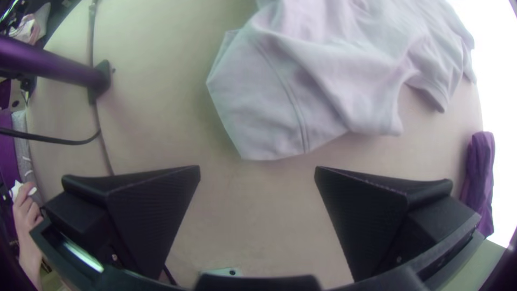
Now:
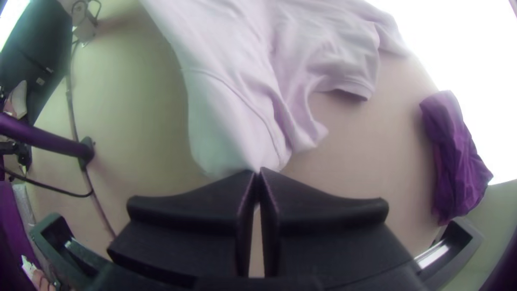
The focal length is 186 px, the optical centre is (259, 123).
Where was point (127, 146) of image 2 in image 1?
[157, 80]
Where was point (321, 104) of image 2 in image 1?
[407, 100]
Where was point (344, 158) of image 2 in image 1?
[408, 165]
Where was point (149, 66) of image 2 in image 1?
out of view
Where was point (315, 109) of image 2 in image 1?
[401, 102]
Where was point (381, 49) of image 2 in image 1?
[457, 65]
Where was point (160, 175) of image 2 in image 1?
[199, 131]
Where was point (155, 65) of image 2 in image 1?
out of view
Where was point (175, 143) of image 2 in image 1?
hidden
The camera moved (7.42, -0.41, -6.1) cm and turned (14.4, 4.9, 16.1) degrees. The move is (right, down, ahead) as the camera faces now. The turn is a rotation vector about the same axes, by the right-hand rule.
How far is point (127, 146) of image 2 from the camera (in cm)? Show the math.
Same point in image 1: (157, 80)
Lens distortion: too large to triangulate
Estimated depth ≈ 23.3 cm
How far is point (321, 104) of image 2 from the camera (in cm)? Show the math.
Same point in image 1: (407, 100)
Lens distortion: too large to triangulate
Estimated depth ≈ 27.1 cm
